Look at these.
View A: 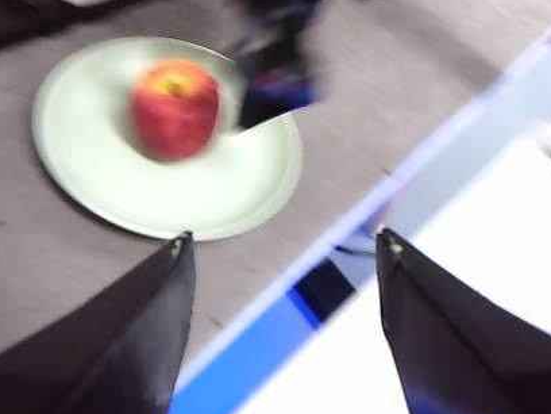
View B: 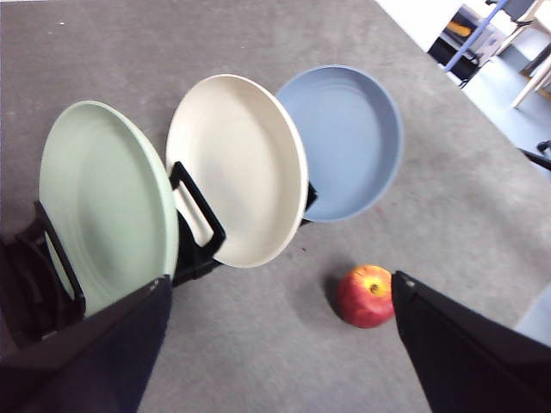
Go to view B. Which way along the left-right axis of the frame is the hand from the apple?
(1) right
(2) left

2

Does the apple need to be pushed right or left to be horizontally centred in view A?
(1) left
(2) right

2

